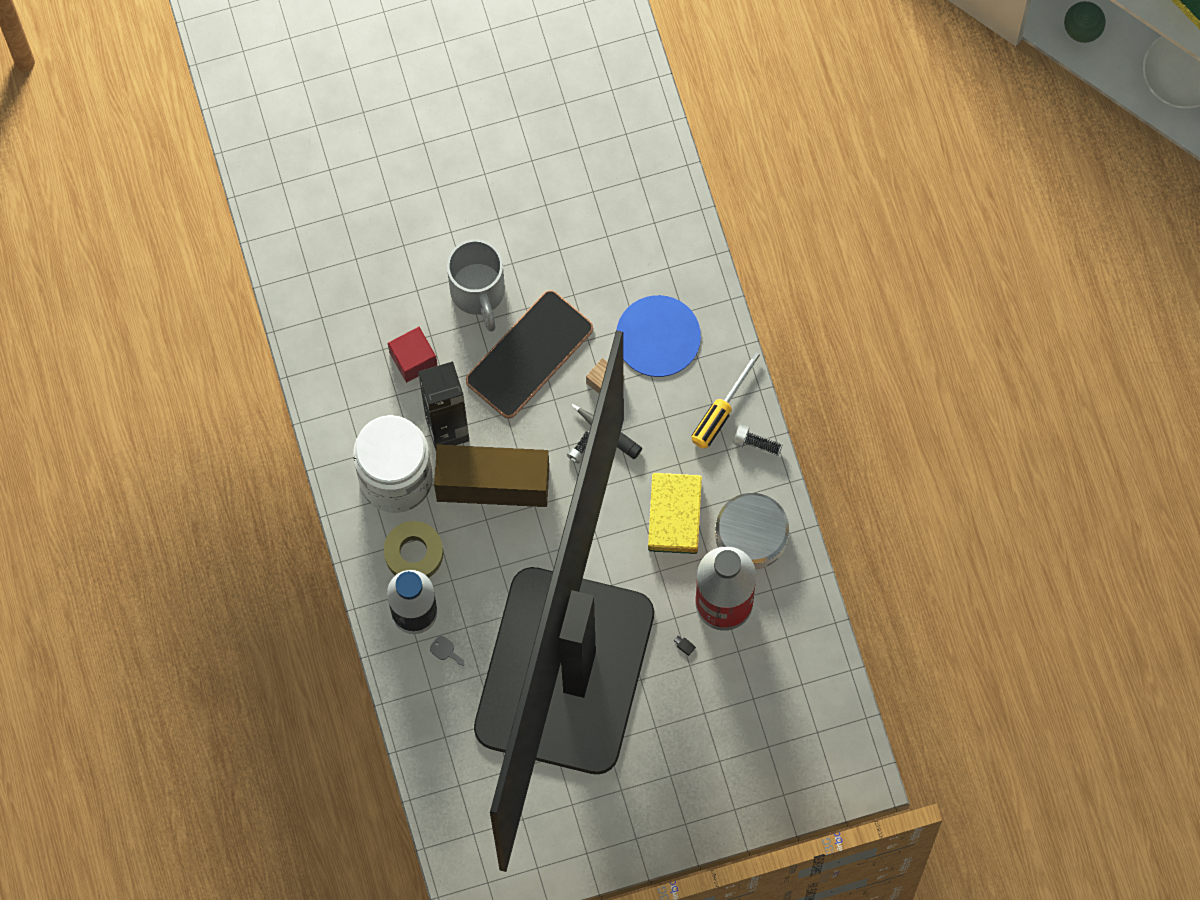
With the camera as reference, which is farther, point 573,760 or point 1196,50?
point 1196,50

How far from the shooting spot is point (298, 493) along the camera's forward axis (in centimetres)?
559.8

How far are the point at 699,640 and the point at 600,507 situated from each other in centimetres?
22.5

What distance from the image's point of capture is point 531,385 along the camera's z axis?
193.10 inches

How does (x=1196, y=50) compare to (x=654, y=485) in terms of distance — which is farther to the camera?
(x=1196, y=50)

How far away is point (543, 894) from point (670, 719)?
24.9 centimetres

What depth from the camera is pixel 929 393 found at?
18.471ft

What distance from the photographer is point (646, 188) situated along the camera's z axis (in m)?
4.980

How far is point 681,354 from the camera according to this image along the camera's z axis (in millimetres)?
4918

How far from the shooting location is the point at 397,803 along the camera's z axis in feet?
17.978

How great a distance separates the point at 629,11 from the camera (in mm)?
5043

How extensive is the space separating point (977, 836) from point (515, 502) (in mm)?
954

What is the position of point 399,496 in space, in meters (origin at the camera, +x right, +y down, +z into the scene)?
(-0.230, 0.053, 4.800)

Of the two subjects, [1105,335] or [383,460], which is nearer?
[383,460]

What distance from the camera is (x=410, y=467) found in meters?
4.755

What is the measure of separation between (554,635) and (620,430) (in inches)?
13.46

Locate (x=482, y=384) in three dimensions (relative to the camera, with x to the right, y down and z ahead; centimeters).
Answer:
(-13.8, -7.7, 490.6)
